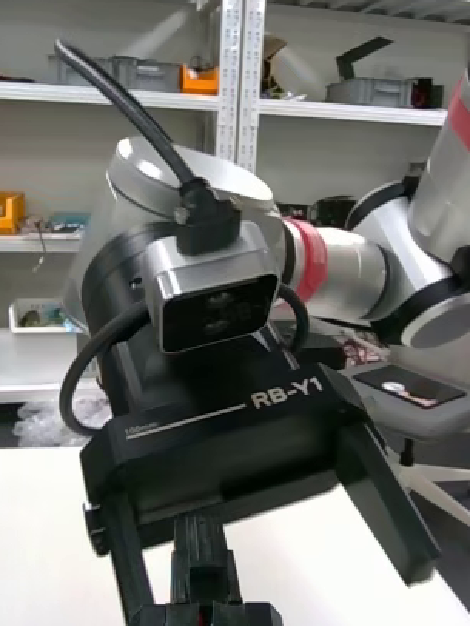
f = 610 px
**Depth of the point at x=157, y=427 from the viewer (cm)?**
It's roughly 22.4 cm from the lens.

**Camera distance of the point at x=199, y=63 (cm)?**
About 254.6 cm.

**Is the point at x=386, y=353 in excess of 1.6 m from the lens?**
yes

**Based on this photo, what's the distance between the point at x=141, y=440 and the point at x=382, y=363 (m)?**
My estimate is 2.113 m.

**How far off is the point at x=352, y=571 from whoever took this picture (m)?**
I'd say 0.705 m.

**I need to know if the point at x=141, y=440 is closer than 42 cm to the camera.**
yes

